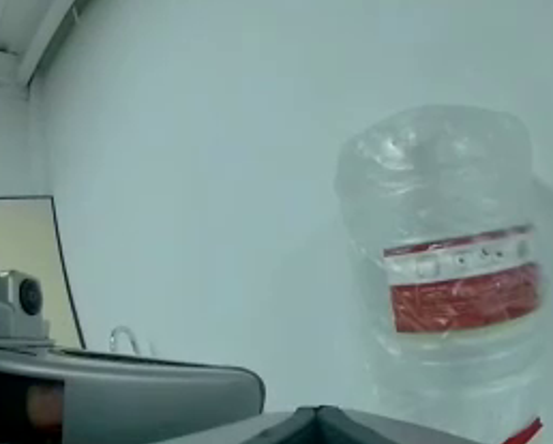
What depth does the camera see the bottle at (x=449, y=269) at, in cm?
About 30.1 cm.
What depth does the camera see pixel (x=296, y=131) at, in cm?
About 72.3 cm.
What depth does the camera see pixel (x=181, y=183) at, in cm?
About 98.2 cm.
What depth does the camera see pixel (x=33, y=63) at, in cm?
About 189.9 cm.
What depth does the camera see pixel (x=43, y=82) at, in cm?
About 203.9 cm.
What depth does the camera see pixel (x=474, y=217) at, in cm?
About 30.0 cm.
